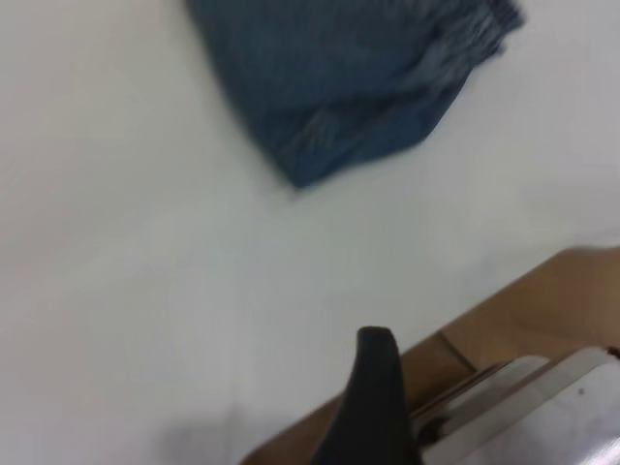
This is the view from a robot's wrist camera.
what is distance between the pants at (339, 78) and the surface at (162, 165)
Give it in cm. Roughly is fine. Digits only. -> 17
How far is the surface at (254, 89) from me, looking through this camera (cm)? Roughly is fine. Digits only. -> 49
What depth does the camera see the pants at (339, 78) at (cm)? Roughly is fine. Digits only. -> 49
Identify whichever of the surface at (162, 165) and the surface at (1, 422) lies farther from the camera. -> surface at (162, 165)
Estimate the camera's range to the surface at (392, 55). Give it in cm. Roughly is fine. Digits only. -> 50
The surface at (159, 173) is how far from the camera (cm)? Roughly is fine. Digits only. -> 50
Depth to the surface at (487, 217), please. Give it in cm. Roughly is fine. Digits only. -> 55
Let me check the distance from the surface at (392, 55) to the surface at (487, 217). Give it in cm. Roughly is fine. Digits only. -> 17
